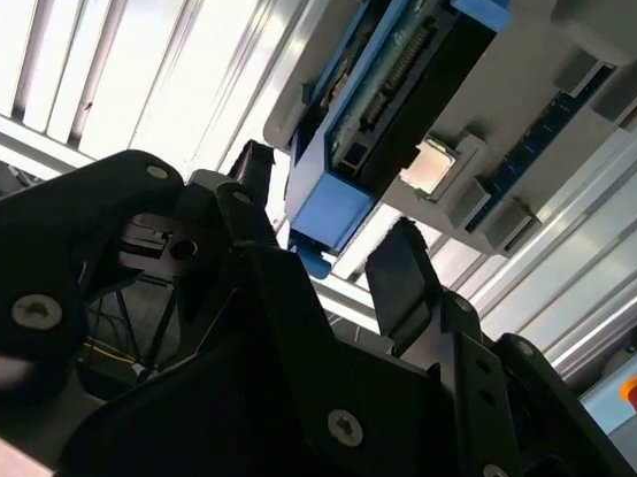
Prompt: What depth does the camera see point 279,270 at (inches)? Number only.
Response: 3.5

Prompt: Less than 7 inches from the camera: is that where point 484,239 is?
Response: no

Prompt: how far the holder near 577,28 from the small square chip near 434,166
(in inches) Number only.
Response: 6.4

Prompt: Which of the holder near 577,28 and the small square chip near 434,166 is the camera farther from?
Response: small square chip

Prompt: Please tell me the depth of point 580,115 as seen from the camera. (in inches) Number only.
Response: 12.0

